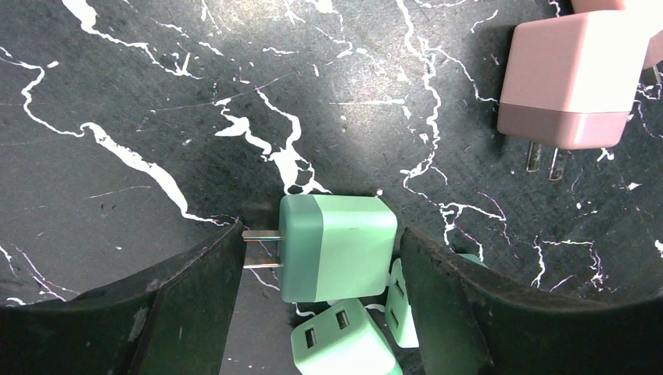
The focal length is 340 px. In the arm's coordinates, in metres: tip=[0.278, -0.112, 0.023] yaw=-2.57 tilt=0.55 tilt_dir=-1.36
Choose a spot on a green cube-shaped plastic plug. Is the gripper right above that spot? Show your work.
Green cube-shaped plastic plug: at (339, 343)
Going straight down, the gripper lands at: (320, 230)
Offset right in the image ~ 0.006 m
Offset up in the image ~ -0.051 m
Image right, in the arm's axes = (cos(yaw), sin(yaw)) = (cos(-2.57), sin(-2.57)) = (-0.841, -0.541)
Image up, in the arm's axes = (-sin(yaw), cos(yaw)) = (0.541, -0.841)
Move = offset right * image right + offset up * image up = 0.006 * (-0.841, -0.541) + (-0.051) * (0.541, -0.841) = (-0.033, 0.040) m
Goal = tip + move = (0.278, -0.112) + (-0.033, 0.040) = (0.245, -0.072) m
Length of the move = sqrt((-0.033)**2 + 0.040**2) = 0.052 m
Lined up (within 0.02 m)? 0.052 >= 0.02, so no
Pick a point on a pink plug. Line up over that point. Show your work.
Pink plug: at (576, 56)
Going straight down, the gripper lands at: (320, 230)
Offset right in the image ~ 0.083 m
Offset up in the image ~ 0.072 m
Image right, in the arm's axes = (cos(yaw), sin(yaw)) = (cos(-2.57), sin(-2.57)) = (-0.841, -0.541)
Image up, in the arm's axes = (-sin(yaw), cos(yaw)) = (0.541, -0.841)
Move = offset right * image right + offset up * image up = 0.083 * (-0.841, -0.541) + 0.072 * (0.541, -0.841) = (-0.031, -0.105) m
Goal = tip + move = (0.278, -0.112) + (-0.031, -0.105) = (0.247, -0.217) m
Length of the move = sqrt((-0.031)**2 + (-0.105)**2) = 0.109 m
Lined up already (within 0.02 m)? 0.109 >= 0.02, so no
